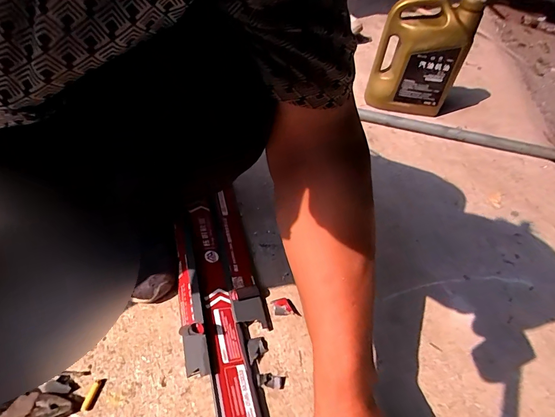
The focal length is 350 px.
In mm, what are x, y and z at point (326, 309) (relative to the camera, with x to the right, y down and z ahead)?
(42, 86, 307)

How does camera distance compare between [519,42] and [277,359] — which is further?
[519,42]

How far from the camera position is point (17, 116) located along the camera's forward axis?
0.634ft

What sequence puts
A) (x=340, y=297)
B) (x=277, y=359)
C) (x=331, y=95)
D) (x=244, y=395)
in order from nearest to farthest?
(x=331, y=95)
(x=340, y=297)
(x=244, y=395)
(x=277, y=359)

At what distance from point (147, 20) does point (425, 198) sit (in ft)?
2.086

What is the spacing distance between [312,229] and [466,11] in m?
0.689

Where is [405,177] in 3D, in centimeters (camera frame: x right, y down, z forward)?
(26.9, -6.7, 73.9)

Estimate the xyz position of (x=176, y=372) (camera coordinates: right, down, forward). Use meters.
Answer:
(-0.127, 0.206, 0.456)

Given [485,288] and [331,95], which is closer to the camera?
[331,95]

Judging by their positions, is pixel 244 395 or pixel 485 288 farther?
pixel 485 288

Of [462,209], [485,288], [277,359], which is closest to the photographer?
[277,359]

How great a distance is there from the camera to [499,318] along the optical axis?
53.3 cm

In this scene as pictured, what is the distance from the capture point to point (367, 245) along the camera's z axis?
1.062ft

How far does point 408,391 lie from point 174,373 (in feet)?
0.992

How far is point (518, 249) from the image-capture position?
0.614m

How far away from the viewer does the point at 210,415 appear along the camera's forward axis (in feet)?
1.405

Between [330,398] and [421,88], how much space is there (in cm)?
74.0

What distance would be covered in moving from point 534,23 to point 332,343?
1717 mm

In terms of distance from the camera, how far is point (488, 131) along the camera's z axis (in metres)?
0.818

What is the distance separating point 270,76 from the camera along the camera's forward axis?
22.8 cm

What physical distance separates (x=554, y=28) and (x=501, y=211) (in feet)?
3.677

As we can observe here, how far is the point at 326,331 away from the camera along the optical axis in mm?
306

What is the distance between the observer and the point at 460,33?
0.713 meters
